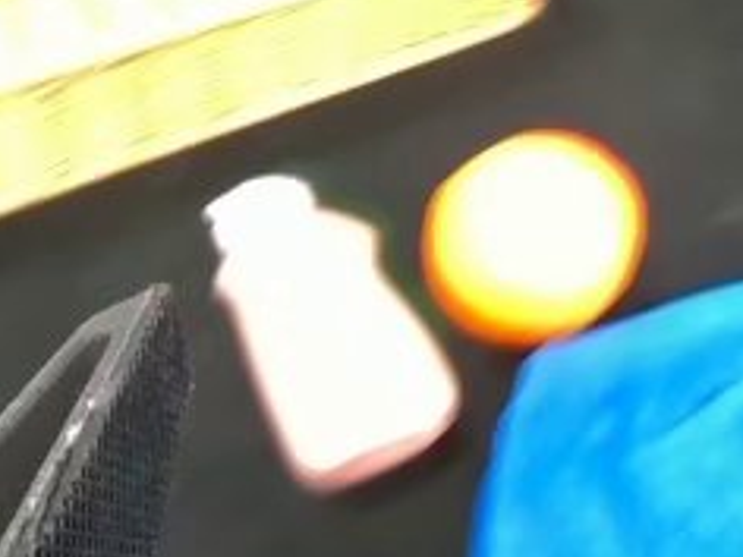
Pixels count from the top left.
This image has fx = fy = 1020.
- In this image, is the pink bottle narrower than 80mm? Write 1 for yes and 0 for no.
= 1
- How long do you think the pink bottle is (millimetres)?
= 116
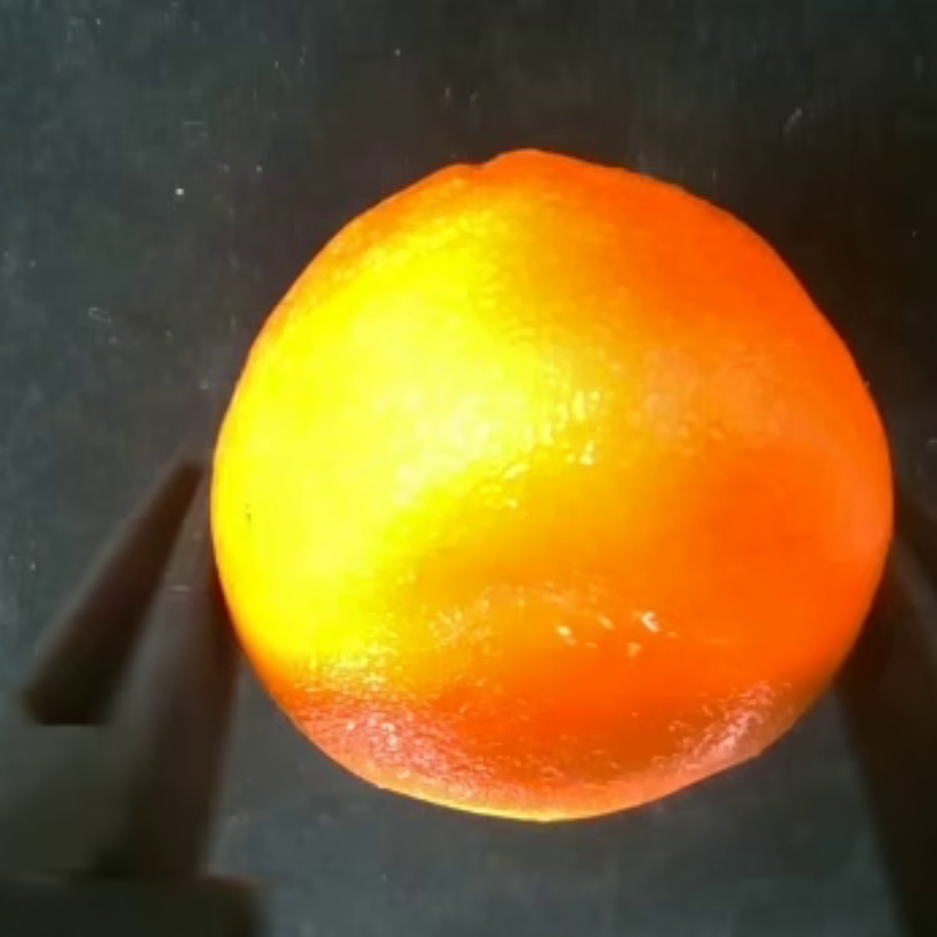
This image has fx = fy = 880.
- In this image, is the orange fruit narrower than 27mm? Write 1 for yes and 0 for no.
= 0
